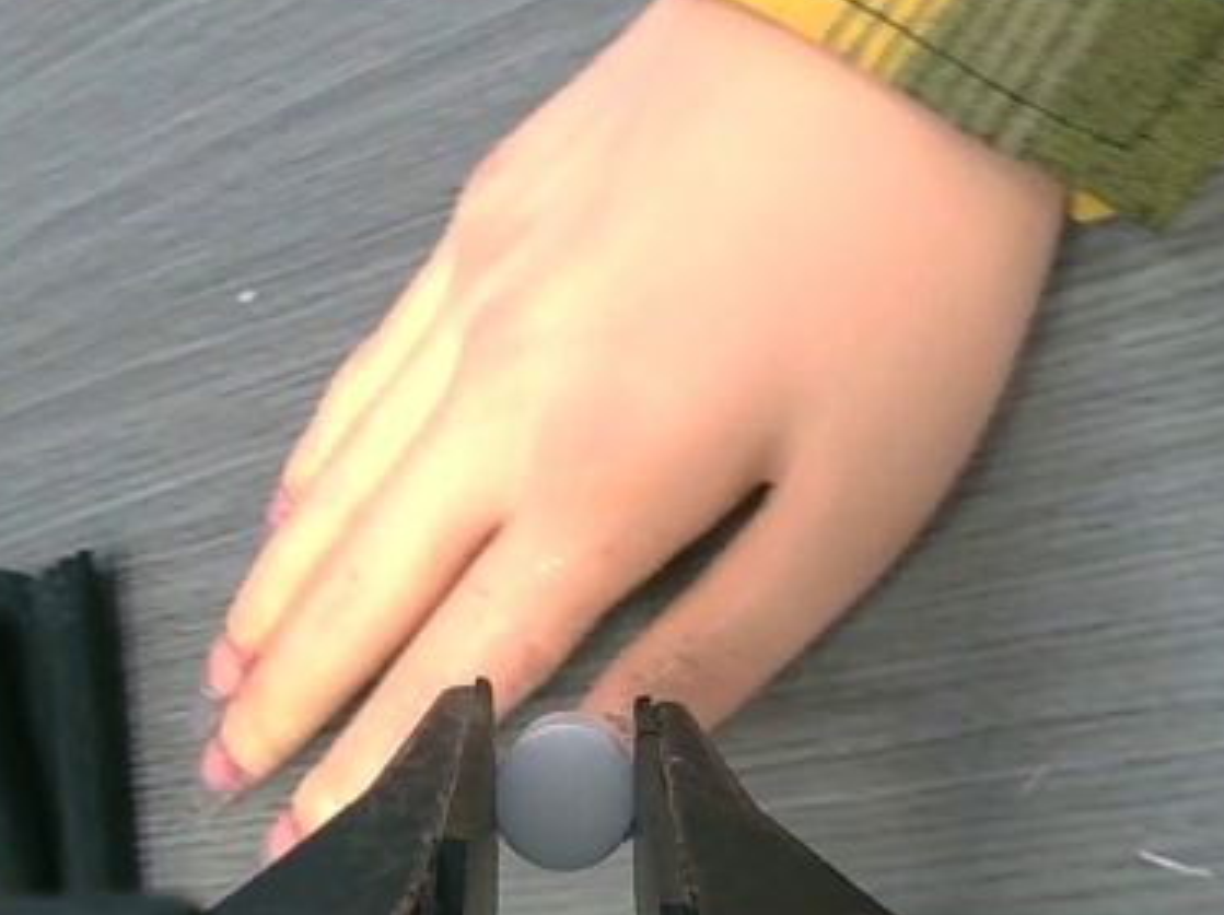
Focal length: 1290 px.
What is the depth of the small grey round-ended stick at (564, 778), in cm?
12.6
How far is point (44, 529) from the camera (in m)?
0.257
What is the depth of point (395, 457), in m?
0.193
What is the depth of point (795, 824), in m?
0.183
